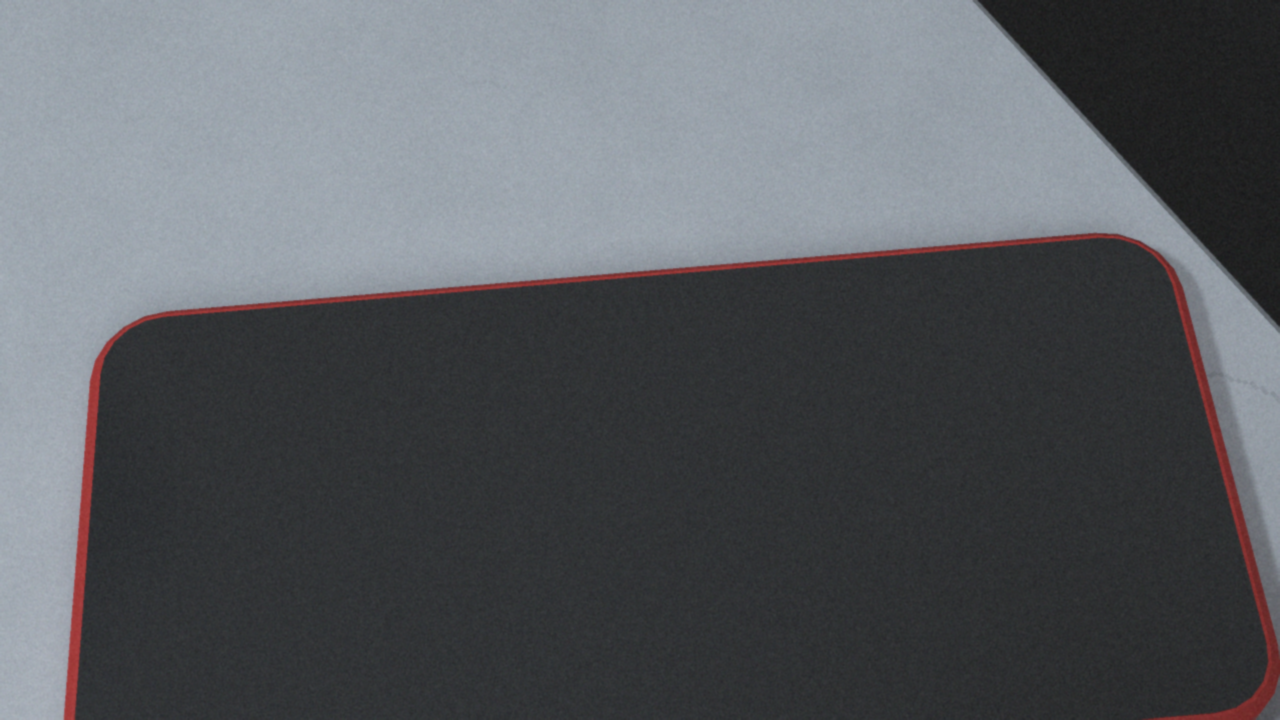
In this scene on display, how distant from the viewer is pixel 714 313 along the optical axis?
27.0 cm

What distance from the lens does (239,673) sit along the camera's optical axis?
0.245 metres

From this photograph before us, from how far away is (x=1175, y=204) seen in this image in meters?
0.963

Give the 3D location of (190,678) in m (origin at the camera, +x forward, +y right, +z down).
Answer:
(0.245, -0.059, 0.042)

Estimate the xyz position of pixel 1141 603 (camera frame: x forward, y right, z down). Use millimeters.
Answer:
(246, 66, 32)

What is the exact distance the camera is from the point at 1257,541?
25.8 centimetres

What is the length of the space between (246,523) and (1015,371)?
110mm

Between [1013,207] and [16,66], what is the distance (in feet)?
0.539

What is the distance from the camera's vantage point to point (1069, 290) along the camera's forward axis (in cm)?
27.0

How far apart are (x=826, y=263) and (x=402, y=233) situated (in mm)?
66

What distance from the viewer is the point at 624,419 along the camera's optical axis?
26.2 cm

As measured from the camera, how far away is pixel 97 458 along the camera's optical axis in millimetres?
261

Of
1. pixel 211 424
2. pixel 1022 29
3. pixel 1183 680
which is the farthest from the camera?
pixel 1022 29

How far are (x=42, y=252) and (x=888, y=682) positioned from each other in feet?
0.480

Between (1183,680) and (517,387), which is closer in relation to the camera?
(1183,680)

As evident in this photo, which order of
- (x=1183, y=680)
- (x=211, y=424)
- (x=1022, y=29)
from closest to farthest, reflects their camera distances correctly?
(x=1183, y=680) < (x=211, y=424) < (x=1022, y=29)

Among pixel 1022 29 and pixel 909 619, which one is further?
pixel 1022 29

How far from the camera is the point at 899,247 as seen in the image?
28.4 cm

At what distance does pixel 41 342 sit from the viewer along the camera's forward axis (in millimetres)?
281

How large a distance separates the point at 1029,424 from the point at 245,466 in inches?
4.32

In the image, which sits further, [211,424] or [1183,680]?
[211,424]

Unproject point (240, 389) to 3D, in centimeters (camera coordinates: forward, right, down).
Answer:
(26.6, -5.7, 0.4)

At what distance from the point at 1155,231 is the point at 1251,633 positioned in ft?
0.227
